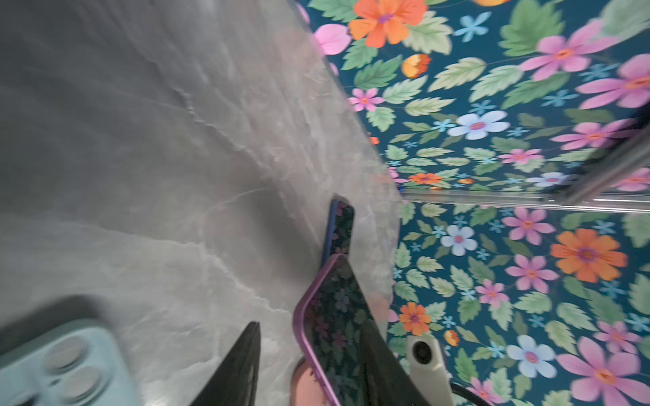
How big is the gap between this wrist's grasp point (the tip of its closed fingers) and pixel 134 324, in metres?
0.108

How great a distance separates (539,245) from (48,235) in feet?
2.855

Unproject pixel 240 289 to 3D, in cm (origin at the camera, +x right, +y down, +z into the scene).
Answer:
(-6.2, 6.7, 19.3)

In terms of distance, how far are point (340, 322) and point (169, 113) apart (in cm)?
16.3

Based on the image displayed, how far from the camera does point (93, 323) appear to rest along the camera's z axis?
0.114 m

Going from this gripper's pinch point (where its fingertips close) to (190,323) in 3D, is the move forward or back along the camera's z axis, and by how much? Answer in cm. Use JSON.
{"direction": "forward", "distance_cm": 6.4}

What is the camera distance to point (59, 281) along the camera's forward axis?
103 millimetres

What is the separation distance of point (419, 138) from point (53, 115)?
51.0cm

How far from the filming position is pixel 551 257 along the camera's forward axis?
22.57 inches

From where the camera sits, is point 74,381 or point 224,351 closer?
point 74,381

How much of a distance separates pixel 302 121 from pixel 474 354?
74.2 cm

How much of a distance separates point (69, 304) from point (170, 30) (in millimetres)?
149

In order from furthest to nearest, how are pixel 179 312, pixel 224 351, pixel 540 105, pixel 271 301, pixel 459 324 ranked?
1. pixel 459 324
2. pixel 540 105
3. pixel 271 301
4. pixel 224 351
5. pixel 179 312

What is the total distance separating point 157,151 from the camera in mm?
134

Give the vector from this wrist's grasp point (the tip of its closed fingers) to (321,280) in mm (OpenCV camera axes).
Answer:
(7, -4, 57)

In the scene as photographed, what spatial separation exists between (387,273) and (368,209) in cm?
26.1

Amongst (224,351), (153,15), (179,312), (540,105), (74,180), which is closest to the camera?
(74,180)

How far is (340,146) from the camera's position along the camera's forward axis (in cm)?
33.3

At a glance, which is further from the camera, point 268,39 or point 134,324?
point 268,39

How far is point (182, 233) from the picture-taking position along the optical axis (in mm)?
149

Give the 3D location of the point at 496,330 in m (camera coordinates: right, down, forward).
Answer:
(0.492, 0.311, 0.598)

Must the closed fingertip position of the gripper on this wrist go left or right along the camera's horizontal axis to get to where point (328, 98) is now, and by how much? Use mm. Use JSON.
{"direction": "right", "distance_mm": 22}

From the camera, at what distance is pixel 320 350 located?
12.6 cm

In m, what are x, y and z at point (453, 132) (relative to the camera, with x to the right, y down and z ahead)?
(0.271, -0.130, 0.431)

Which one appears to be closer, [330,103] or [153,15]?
[153,15]

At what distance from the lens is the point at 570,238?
563 mm

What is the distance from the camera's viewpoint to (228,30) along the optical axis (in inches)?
6.65
